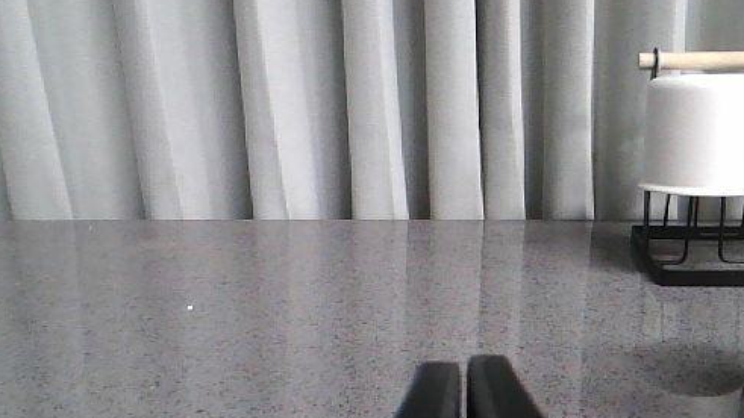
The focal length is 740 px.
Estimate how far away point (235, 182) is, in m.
0.790
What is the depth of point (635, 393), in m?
0.414
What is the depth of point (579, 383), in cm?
42.3
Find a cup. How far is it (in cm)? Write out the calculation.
Location: (706, 118)
Opposite edges: (728, 74), (728, 196)
Apparent size = 196 − 74 = 122 px
Actual size ≈ 8.6 cm
Distance = focal length × actual size / apparent size = 740 × 8.6 / 122 = 52.2 cm
